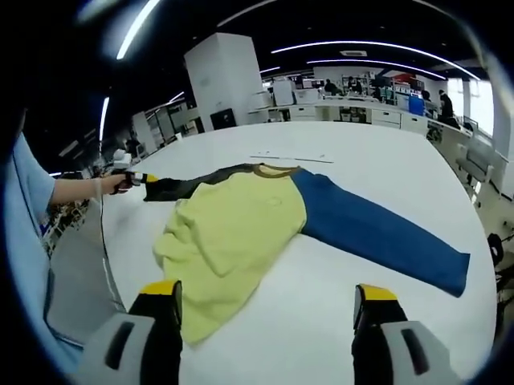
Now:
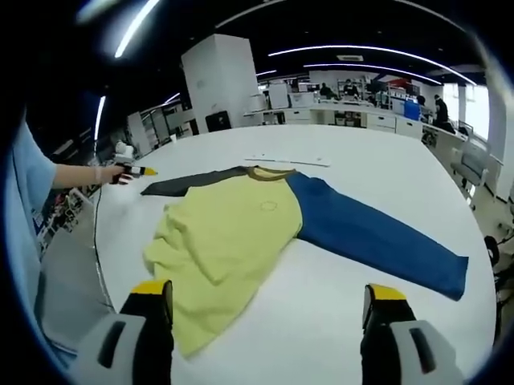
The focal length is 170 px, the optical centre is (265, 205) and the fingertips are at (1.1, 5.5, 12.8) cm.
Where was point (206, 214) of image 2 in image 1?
[213, 210]
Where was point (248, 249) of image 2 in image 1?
[253, 244]
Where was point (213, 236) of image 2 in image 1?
[220, 231]
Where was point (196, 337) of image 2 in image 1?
[202, 327]
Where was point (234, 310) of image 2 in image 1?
[238, 301]
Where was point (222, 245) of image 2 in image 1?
[229, 239]
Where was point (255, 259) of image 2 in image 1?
[259, 253]
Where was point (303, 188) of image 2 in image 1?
[308, 184]
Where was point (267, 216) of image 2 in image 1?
[271, 212]
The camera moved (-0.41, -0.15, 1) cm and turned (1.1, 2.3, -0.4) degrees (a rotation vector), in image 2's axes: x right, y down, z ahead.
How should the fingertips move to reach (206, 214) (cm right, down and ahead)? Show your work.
In image 1: (213, 210)
Lens distortion: small
With the camera's turn undone = (213, 210) rotated by (-1.1, -2.3, 0.4) degrees = (205, 213)
Disparity in x = 205 − 206 = -1 px, too small to triangulate
Depth by eye ≈ 32.3 cm
Right of the camera ≈ -11.8 cm
Down from the camera ≈ 1.9 cm
From the fingertips = (right, down, depth) − fingertips = (-11.8, 1.9, 32.3) − (1.1, 5.5, 12.8) = (-12.9, -3.6, 19.5) cm
If I closed now, would that point be between the fingertips? no
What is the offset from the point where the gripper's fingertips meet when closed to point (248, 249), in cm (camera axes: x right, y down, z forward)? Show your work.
In image 1: (253, 244)
Lens distortion: small
With the camera's turn undone = (253, 244) rotated by (-1.1, -2.3, 0.4) degrees = (246, 247)
Disparity in x = 246 − 248 = -2 px, too small to triangulate
Depth by eye ≈ 23.6 cm
Right of the camera ≈ -2.4 cm
Down from the camera ≈ 6.4 cm
From the fingertips = (right, down, depth) − fingertips = (-2.4, 6.4, 23.6) − (1.1, 5.5, 12.8) = (-3.5, 0.9, 10.8) cm
If I closed now, would that point be between the fingertips? no
